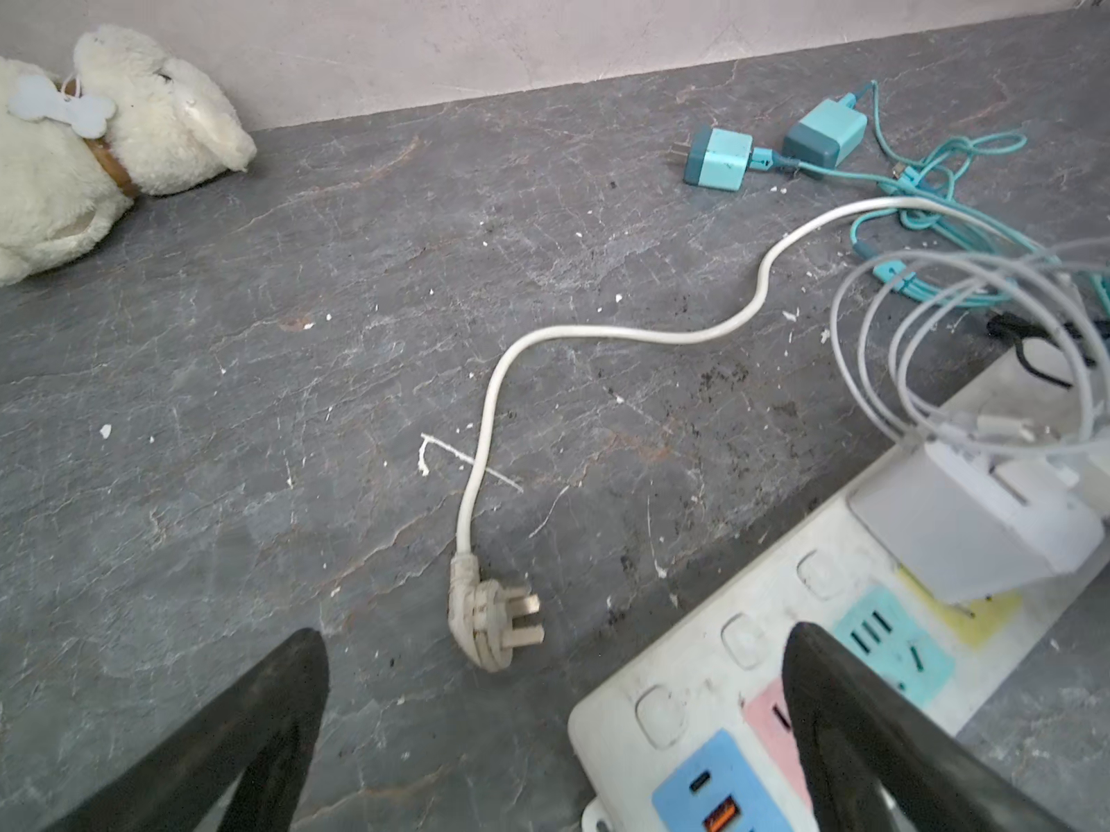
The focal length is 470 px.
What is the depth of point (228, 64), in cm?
45.1
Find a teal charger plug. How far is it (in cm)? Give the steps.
Position in the image: (827, 134)
Edges: (808, 113), (846, 155)
Apparent size = sqrt((846 - 808)^2 + (155 - 113)^2) = 57 px
Actual size ≈ 4.5 cm
Distance = focal length * actual size / apparent size = 470 * 4.5 / 57 = 37.1 cm
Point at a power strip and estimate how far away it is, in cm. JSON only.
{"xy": [683, 729], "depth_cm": 16.5}
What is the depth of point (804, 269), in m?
0.325
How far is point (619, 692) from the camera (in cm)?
17.2
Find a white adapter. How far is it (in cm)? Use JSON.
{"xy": [984, 530], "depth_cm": 15.5}
